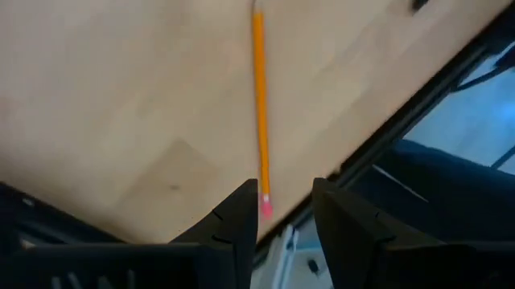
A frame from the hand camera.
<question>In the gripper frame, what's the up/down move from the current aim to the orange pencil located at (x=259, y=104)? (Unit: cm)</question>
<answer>Up: 1.4 centimeters.</answer>
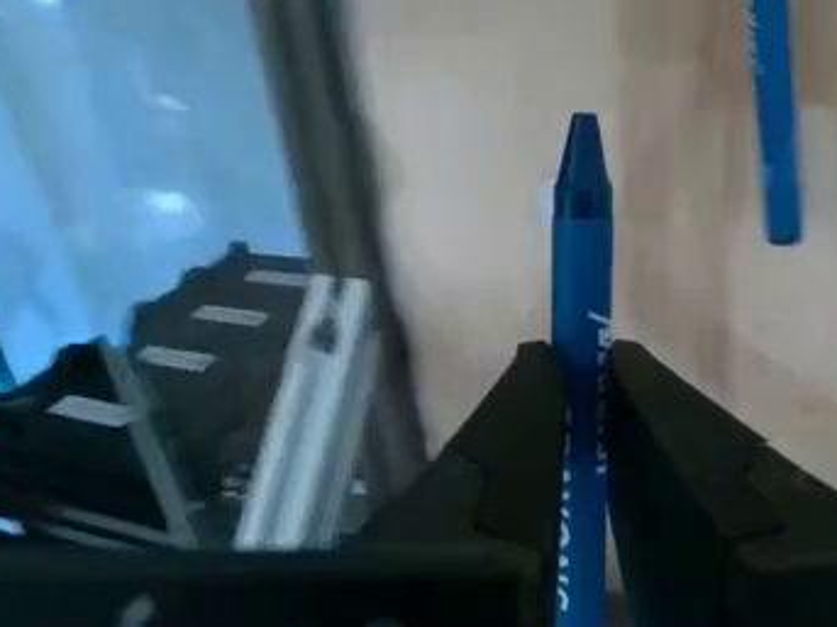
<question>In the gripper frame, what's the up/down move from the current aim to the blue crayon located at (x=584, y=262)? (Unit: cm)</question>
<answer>Up: 1.9 centimeters.</answer>
